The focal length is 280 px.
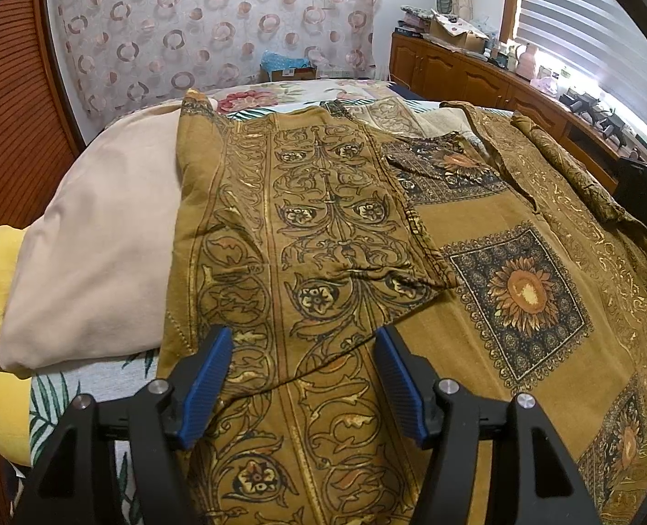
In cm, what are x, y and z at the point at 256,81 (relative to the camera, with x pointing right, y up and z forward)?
(-44.8, 127.1, 164.1)

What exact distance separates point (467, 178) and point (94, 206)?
27.4 cm

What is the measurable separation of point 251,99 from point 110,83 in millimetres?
1239

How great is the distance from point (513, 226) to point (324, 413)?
0.180 meters

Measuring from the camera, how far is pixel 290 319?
0.386ft

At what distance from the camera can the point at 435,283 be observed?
0.457 ft

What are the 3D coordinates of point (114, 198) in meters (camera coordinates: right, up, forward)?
(-0.126, 0.039, 0.134)

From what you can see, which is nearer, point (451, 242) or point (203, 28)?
point (451, 242)

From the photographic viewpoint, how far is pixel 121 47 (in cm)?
103.9

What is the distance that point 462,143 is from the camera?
23.8 cm

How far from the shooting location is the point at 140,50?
3.693ft

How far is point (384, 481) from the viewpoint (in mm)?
82

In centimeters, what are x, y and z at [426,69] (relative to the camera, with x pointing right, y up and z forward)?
(73.5, 131.8, 151.9)

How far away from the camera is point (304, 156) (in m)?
0.208

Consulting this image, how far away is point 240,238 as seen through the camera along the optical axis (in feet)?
0.411

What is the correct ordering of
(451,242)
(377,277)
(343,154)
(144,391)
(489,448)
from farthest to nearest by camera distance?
(343,154), (451,242), (377,277), (489,448), (144,391)

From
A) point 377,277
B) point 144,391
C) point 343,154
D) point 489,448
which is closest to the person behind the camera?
point 144,391

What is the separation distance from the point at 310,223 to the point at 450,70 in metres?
1.837

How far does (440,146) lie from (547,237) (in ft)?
0.414

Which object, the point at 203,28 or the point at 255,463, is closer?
the point at 255,463

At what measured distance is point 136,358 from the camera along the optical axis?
0.108m

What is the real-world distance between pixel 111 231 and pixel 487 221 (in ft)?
0.784

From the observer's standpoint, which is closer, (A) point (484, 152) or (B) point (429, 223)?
(B) point (429, 223)
